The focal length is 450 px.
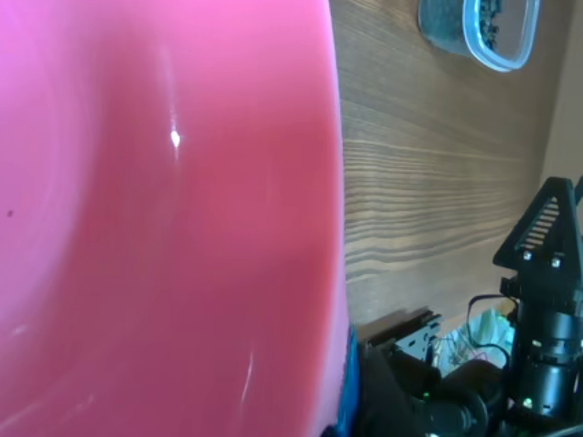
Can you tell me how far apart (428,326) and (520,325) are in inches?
8.48

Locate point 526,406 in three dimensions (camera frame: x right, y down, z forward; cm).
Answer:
(20.2, 16.3, 36.2)

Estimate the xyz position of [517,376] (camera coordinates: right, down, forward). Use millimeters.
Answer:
(197, 138, 367)

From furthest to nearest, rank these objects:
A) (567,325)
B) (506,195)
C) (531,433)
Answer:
(506,195) → (531,433) → (567,325)

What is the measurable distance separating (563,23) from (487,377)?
686 mm

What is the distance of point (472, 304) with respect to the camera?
0.72 metres

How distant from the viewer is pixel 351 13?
15.04 inches

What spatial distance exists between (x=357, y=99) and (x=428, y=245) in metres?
0.25

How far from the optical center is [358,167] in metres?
0.44

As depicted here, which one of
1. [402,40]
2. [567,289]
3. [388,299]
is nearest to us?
[567,289]

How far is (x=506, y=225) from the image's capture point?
2.499ft

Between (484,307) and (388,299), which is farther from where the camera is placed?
(484,307)

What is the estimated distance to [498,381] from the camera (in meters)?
0.39

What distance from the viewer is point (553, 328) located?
336 millimetres

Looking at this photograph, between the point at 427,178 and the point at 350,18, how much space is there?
0.740ft

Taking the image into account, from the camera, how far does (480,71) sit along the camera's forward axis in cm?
56.7

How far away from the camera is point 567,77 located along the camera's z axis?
31.06 inches

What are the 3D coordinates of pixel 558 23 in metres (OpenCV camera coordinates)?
(0.475, -0.348, 0.731)

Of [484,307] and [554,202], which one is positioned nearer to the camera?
[554,202]

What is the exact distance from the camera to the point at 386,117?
0.45 meters

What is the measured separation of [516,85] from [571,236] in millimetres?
451

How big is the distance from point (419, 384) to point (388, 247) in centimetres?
15.1
